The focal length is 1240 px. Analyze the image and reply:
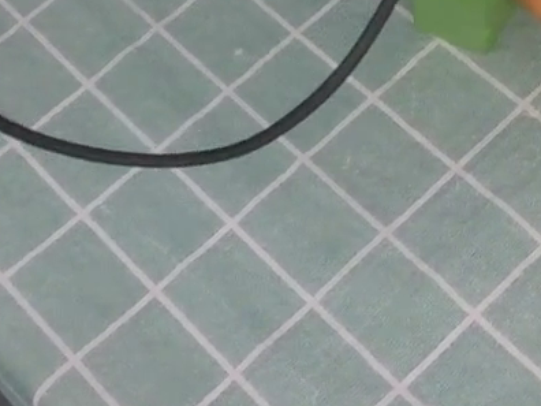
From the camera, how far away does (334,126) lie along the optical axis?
1.652 ft

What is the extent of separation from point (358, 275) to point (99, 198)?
0.367ft

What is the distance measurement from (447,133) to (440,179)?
21mm

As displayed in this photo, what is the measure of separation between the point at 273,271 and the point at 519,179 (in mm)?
102

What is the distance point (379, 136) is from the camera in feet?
1.635

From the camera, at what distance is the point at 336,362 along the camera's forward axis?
0.460m

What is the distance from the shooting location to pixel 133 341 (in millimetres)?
477

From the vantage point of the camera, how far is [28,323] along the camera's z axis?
0.487 m

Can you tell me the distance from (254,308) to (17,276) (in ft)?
0.317

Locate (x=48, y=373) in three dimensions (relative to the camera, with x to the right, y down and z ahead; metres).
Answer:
(-0.083, 0.064, 0.477)

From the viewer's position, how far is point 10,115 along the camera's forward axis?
53.1 centimetres

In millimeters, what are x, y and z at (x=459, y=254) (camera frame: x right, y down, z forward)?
(72, 20, 471)

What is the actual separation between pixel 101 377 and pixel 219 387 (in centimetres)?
4.5

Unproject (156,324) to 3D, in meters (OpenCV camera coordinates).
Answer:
(-0.043, 0.046, 0.478)

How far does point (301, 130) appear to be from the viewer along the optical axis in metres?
0.506

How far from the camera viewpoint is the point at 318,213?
0.488 meters

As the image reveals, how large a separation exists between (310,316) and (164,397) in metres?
0.061

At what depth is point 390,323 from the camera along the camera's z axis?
46.4cm
